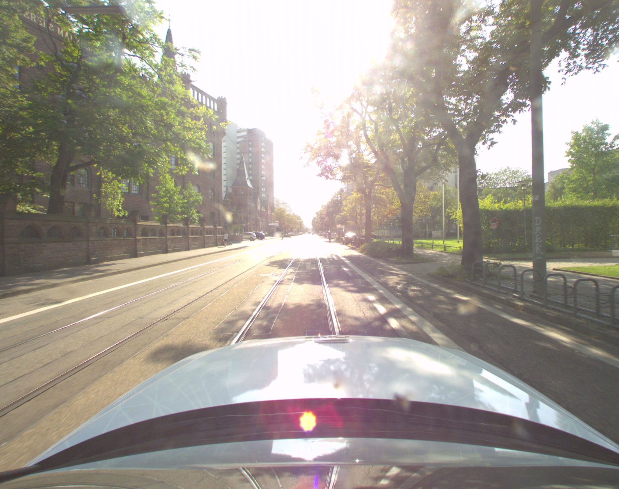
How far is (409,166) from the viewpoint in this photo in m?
14.8

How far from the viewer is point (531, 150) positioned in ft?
21.0

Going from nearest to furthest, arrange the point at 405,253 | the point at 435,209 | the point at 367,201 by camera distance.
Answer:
1. the point at 405,253
2. the point at 367,201
3. the point at 435,209

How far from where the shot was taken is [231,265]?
13656 mm

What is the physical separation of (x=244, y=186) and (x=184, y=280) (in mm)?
56262

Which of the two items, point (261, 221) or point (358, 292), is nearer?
point (358, 292)

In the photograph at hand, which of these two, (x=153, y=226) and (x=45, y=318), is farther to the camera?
(x=153, y=226)

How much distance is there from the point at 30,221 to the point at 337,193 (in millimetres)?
47054

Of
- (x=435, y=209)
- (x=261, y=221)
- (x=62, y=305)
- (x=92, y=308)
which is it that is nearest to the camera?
(x=92, y=308)

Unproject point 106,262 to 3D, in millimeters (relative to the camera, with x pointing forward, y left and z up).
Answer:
(14761, 10380, -881)

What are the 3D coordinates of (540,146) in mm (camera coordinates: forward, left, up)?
(6297, -5620, 2337)

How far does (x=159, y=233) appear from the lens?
2027 centimetres

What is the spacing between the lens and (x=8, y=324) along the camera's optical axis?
518cm

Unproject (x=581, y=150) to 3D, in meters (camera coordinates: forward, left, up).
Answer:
(23.11, -24.38, 8.34)

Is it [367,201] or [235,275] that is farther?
[367,201]

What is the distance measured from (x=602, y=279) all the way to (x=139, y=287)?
13848mm

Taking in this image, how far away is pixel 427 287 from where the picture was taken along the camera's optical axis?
7.78m

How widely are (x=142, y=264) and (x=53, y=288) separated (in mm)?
5245

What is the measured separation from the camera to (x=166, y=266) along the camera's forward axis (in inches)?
562

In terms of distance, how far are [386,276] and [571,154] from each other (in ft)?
89.2

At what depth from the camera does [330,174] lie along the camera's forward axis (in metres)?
22.5

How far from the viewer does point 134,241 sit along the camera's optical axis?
1710 centimetres

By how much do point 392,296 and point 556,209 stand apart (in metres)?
17.1
